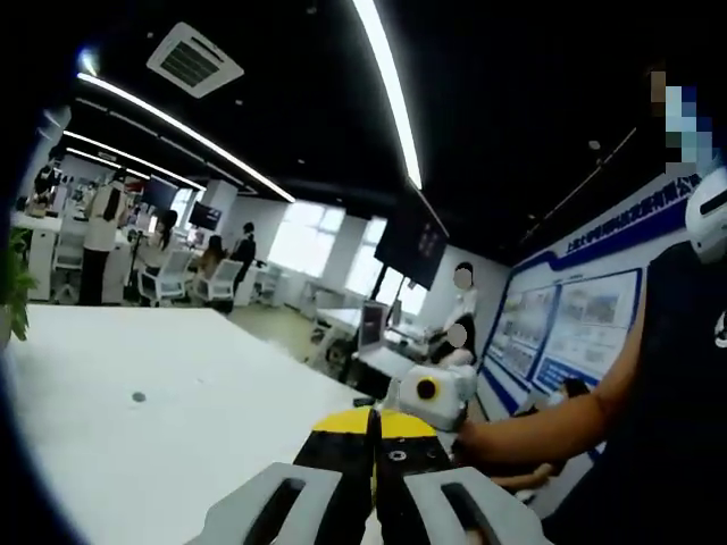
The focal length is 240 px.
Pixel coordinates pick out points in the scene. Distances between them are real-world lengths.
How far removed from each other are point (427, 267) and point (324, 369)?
1.749 metres

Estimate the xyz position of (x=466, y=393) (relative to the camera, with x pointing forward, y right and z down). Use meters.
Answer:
(0.246, 0.103, 0.112)

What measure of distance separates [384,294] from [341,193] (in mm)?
2031

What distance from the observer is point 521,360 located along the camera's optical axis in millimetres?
2288

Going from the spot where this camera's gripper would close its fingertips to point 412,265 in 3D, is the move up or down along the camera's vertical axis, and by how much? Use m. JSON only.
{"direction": "up", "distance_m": 0.189}

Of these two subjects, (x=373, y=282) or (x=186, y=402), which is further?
(x=373, y=282)

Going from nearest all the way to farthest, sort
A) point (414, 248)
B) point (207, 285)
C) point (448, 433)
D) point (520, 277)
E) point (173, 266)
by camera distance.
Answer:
point (448, 433) → point (414, 248) → point (173, 266) → point (207, 285) → point (520, 277)

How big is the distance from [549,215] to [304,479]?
338.2cm

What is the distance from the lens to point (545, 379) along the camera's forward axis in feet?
5.350

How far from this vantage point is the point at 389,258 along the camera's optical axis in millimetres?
921

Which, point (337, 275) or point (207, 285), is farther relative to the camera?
point (337, 275)

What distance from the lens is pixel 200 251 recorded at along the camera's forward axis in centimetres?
296.8

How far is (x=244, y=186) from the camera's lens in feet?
16.197

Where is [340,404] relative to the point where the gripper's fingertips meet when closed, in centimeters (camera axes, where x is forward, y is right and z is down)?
(62.7, -11.8, 31.9)

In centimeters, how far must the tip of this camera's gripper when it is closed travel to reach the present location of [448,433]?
16.6

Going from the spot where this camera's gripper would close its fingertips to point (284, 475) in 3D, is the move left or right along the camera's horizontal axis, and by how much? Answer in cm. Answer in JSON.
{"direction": "left", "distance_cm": 2.2}

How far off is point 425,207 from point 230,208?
19.857ft

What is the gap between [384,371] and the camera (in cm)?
94.6

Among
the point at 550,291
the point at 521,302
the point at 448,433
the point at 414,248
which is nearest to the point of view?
the point at 448,433

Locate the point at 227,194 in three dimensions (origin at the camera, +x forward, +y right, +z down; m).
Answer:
(4.894, -3.777, -2.576)

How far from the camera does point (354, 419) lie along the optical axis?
90 mm

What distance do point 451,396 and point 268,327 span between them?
353.7cm

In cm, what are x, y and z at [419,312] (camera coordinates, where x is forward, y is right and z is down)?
(439.8, 81.2, 31.9)

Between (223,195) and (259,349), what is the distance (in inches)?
228.13

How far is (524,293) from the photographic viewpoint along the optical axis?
3029 mm

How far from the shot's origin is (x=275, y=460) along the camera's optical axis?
0.392m

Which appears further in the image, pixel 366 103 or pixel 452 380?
pixel 366 103
